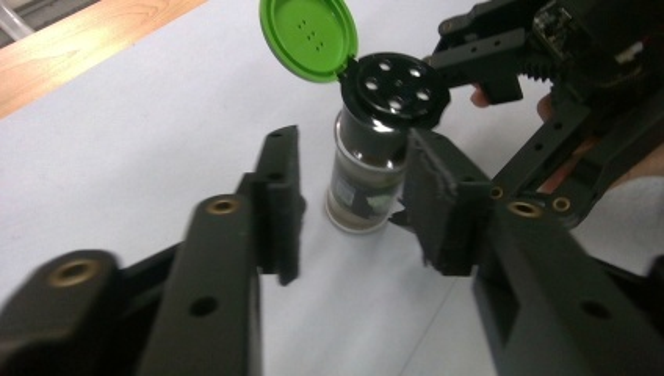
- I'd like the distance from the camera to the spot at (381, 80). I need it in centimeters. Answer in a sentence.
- The camera sees the spot at (381, 80) at a depth of 12.3cm.
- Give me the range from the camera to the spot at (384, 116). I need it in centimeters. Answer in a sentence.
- In this image, the depth of the spot at (384, 116) is roughly 11.8cm.
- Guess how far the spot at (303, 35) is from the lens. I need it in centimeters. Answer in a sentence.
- The spot at (303, 35) appears at a camera distance of 12.6cm.
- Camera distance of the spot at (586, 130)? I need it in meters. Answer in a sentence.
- The depth of the spot at (586, 130) is 0.124m.
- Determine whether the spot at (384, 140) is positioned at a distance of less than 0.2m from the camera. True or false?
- True
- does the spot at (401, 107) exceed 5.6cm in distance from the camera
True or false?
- True
